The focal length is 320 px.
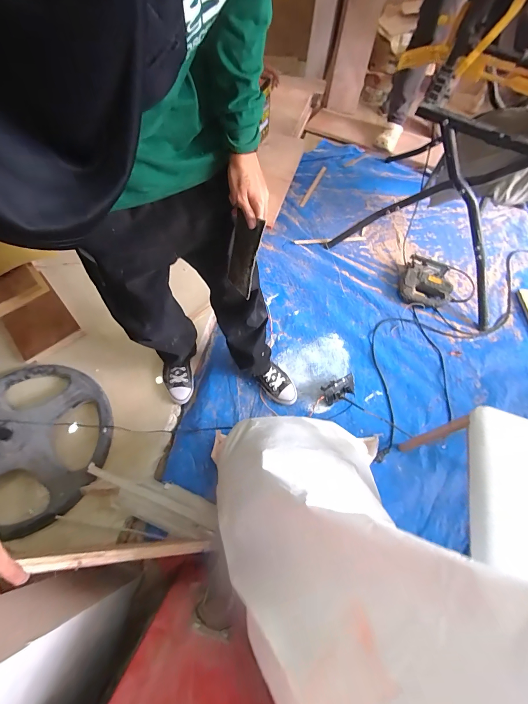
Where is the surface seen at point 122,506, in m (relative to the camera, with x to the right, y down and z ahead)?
(-0.387, 0.413, 0.897)

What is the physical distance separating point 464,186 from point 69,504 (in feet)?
4.95

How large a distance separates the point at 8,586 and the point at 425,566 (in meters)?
0.55

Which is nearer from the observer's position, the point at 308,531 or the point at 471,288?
the point at 308,531

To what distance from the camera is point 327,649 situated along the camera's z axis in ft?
1.54

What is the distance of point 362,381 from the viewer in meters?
1.14

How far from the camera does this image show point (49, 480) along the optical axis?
890 mm

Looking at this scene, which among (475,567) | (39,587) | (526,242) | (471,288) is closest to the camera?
(475,567)

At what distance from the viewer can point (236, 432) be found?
35.30 inches

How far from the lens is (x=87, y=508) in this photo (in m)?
0.90

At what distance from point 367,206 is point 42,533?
175.6cm

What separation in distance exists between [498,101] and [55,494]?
6.756 ft

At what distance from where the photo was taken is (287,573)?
21.09 inches

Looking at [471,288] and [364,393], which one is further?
[471,288]

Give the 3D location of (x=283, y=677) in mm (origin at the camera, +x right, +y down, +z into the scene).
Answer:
(24, 419, 456)

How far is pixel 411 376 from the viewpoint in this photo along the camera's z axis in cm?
115.7

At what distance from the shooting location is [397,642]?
447 mm

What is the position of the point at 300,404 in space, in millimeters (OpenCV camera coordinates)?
(118, 163, 1081)

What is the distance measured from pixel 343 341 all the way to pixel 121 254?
86.6 cm

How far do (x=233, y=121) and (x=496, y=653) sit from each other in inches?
28.82

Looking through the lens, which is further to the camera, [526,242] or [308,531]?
[526,242]

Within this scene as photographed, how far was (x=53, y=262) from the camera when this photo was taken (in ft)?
3.80

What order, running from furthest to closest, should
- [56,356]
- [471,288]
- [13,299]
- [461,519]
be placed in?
[471,288]
[56,356]
[461,519]
[13,299]
